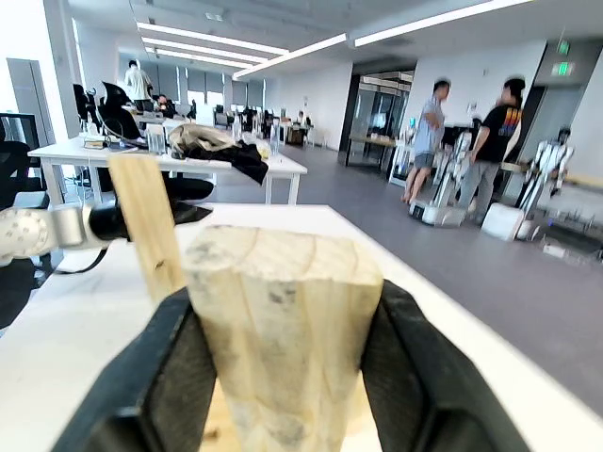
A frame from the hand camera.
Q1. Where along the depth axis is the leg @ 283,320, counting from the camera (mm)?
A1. About 71 mm

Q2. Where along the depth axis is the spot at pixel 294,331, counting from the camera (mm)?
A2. About 72 mm

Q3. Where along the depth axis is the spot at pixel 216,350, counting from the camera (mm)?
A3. About 76 mm

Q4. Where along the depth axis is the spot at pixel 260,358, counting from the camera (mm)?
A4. About 76 mm

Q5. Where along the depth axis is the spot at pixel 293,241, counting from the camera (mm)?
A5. About 77 mm

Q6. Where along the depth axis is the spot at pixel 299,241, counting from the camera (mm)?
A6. About 77 mm

